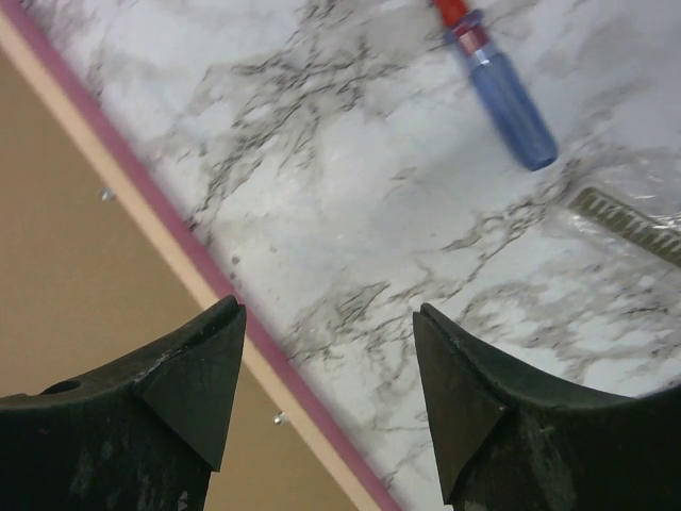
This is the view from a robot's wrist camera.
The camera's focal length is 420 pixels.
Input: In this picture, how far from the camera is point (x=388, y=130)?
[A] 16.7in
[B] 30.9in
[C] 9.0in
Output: [C]
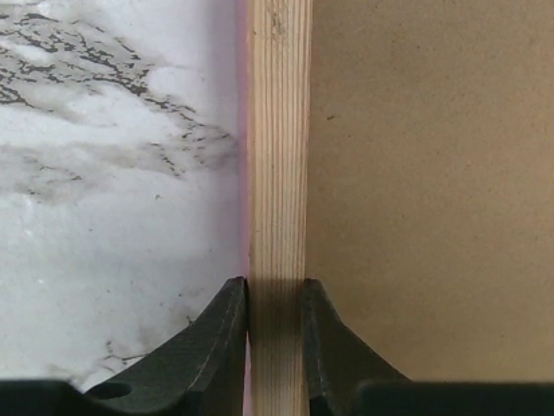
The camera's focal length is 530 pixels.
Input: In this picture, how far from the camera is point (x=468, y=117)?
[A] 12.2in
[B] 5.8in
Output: [B]
